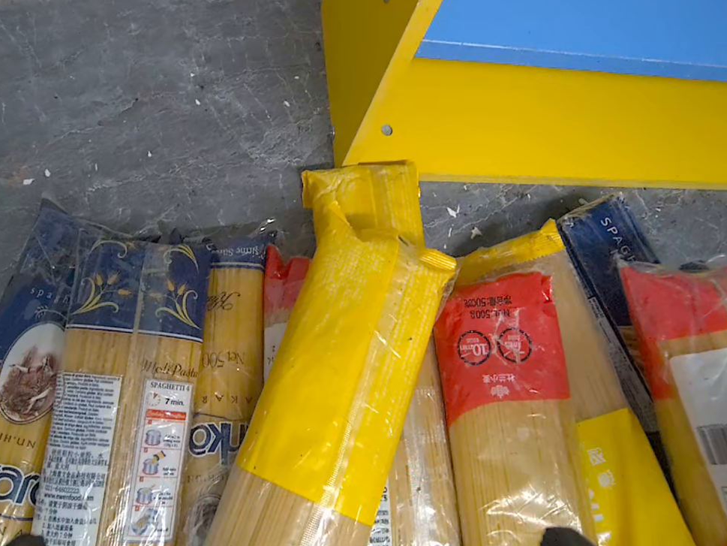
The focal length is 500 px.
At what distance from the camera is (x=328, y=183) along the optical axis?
376 millimetres

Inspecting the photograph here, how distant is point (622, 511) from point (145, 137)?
398 millimetres

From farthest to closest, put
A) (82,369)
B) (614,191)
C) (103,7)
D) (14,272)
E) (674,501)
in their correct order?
(614,191)
(103,7)
(674,501)
(14,272)
(82,369)

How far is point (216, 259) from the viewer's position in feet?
1.064

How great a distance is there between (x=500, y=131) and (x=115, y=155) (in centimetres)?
31.7

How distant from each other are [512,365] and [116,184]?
0.297 m

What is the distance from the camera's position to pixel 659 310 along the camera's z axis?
0.349m

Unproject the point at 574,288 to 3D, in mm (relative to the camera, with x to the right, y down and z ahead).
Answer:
(148, 10, 387)

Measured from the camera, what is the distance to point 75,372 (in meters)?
0.263

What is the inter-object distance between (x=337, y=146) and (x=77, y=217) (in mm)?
201

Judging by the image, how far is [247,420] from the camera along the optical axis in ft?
0.979

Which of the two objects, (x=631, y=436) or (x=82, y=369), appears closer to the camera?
(x=82, y=369)

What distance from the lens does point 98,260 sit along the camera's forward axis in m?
0.279

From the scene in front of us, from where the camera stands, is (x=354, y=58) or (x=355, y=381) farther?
(x=354, y=58)

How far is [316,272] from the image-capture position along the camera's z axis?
11.84 inches

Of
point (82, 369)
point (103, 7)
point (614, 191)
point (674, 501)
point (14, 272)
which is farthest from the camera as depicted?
point (614, 191)

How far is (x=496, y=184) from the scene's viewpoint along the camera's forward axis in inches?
17.65

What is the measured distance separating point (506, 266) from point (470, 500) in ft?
0.493

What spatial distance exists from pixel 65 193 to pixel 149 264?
0.109m

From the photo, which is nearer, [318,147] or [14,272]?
[14,272]

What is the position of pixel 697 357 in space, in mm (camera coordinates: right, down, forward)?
(197, 48, 333)

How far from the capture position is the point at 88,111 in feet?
1.174

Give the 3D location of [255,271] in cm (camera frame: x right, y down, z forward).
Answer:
(-7.3, -0.1, 32.8)
